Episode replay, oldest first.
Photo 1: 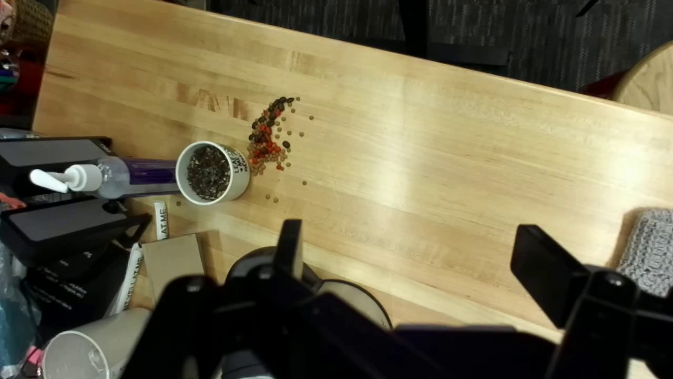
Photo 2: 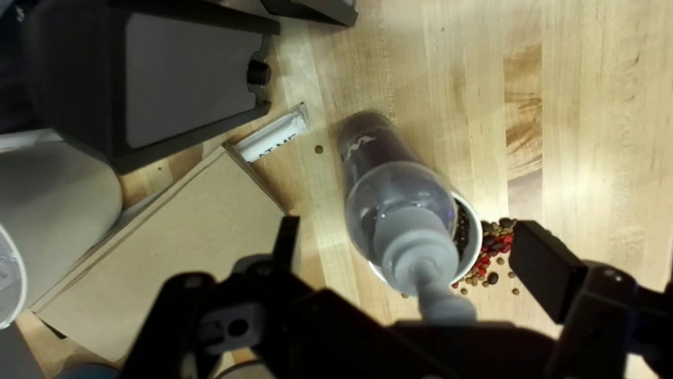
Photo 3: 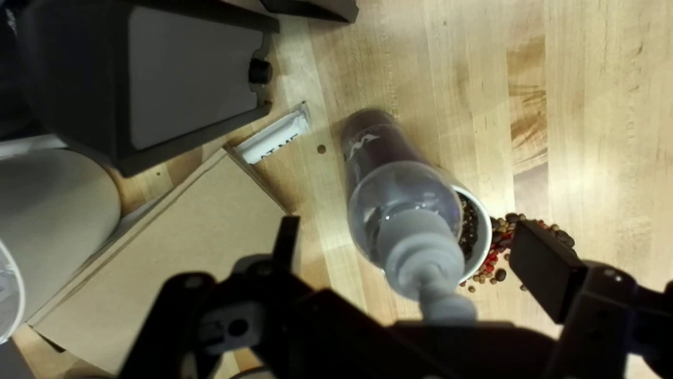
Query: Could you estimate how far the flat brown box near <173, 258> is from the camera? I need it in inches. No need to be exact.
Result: Approx. 12 inches
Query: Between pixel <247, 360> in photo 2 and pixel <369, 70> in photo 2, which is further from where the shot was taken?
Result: Pixel <247, 360> in photo 2
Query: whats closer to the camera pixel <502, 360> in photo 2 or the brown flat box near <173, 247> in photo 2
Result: Pixel <502, 360> in photo 2
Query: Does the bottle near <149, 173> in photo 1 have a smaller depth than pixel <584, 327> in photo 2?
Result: No
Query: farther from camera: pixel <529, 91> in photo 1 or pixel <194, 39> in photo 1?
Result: Pixel <194, 39> in photo 1
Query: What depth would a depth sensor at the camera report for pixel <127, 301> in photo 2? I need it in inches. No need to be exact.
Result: Approx. 13 inches
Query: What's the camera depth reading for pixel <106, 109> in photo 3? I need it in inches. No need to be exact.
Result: Approx. 5 inches
